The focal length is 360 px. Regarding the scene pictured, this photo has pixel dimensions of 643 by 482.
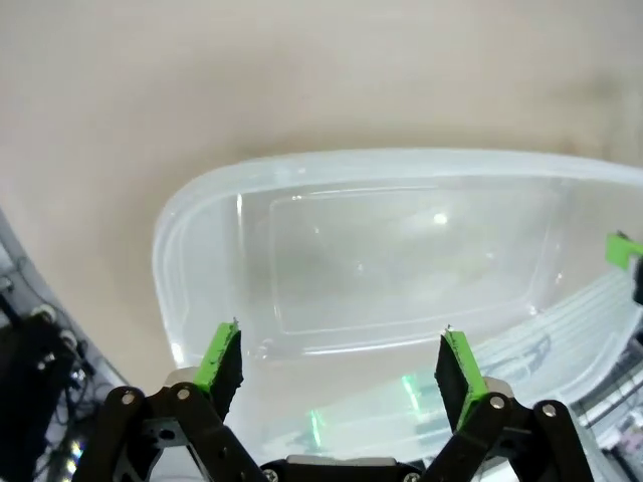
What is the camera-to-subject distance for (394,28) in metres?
0.189

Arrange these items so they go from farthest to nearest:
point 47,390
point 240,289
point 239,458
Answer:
1. point 47,390
2. point 240,289
3. point 239,458

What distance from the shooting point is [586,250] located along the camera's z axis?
11.79 inches

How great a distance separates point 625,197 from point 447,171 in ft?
0.764

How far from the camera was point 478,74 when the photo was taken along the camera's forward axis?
209mm

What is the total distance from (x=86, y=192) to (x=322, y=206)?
16.0 cm

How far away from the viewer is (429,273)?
278mm

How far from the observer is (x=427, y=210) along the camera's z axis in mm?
251

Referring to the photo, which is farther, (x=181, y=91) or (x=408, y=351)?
(x=408, y=351)

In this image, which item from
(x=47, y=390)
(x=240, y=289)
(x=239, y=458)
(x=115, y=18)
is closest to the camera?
(x=239, y=458)

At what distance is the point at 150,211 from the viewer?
0.723ft

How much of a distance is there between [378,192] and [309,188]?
0.046 metres

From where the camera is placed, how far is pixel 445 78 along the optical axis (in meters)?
0.208

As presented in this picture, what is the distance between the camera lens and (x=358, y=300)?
0.918 feet

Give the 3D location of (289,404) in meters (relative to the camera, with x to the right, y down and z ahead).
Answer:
(-0.030, 0.152, 0.327)

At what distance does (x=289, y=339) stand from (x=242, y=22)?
0.232 meters

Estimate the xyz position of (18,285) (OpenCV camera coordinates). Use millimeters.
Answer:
(-1192, 155, 1074)

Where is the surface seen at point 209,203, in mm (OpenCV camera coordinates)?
(-71, -27, 222)

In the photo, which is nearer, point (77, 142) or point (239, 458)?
point (239, 458)

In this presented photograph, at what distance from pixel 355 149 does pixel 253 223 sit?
0.081 m

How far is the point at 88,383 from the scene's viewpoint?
1.352 meters

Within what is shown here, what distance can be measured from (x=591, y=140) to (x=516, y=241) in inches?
4.54
